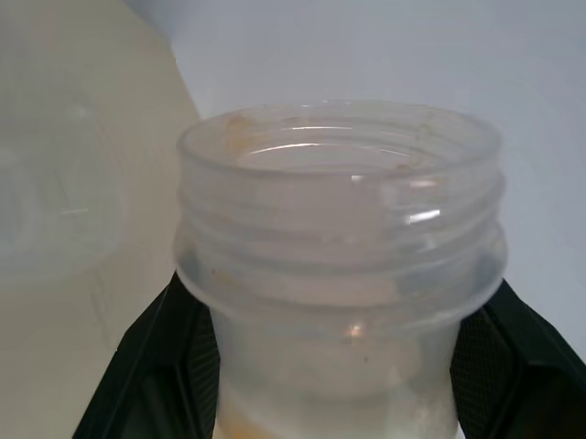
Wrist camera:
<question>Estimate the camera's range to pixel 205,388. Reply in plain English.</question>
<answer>From where the picture was taken, pixel 205,388 is about 6.7 cm away.</answer>
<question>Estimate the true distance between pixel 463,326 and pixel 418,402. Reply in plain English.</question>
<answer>The 3D distance between pixel 463,326 and pixel 418,402 comes to 1.8 cm.</answer>
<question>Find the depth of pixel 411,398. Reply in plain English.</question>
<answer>Measured from the camera, pixel 411,398 is 7.2 cm away.</answer>
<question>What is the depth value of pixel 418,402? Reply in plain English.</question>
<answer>The depth at pixel 418,402 is 7.2 cm.</answer>
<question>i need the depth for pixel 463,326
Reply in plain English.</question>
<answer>As far as I can tell, pixel 463,326 is 7.0 cm from the camera.</answer>
